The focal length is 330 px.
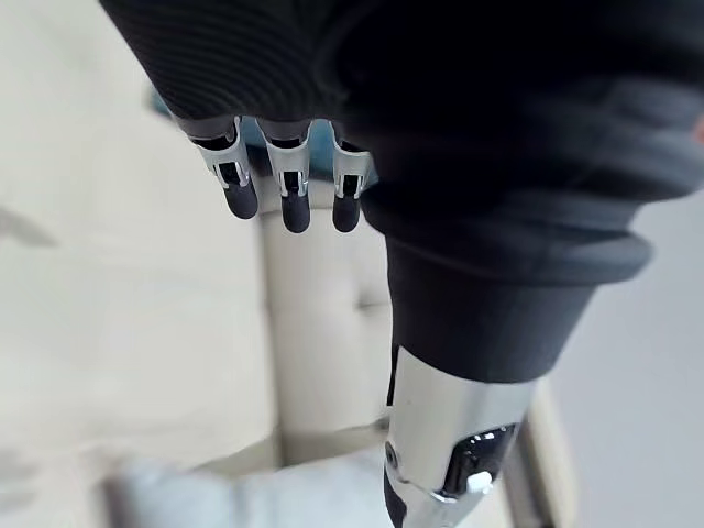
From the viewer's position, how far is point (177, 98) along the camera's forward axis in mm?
81

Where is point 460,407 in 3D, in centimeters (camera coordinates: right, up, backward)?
(2.3, -3.1, -7.7)

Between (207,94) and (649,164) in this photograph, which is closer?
(649,164)

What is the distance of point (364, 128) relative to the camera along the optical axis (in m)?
0.062

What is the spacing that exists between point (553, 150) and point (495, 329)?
3.3 cm

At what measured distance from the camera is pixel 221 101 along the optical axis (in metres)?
0.081

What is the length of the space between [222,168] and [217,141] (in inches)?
0.79

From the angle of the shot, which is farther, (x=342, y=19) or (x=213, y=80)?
(x=213, y=80)

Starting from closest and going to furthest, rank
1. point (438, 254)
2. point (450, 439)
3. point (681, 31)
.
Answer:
1. point (681, 31)
2. point (438, 254)
3. point (450, 439)

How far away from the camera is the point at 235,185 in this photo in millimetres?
158

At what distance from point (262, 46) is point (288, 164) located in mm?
90

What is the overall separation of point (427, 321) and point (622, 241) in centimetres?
3.7

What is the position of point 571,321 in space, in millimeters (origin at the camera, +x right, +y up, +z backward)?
(41, -9, -66)

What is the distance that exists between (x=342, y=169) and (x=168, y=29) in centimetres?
10.6

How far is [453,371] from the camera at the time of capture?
0.235ft

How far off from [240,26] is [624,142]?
0.065 meters

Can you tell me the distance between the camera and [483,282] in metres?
0.060

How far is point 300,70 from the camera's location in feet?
0.213

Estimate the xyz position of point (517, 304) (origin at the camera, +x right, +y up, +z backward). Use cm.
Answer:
(2.8, -0.6, -6.1)

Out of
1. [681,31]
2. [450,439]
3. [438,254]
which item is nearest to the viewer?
[681,31]

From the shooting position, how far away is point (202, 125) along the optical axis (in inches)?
3.87

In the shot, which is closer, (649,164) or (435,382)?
(649,164)

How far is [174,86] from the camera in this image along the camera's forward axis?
77 millimetres
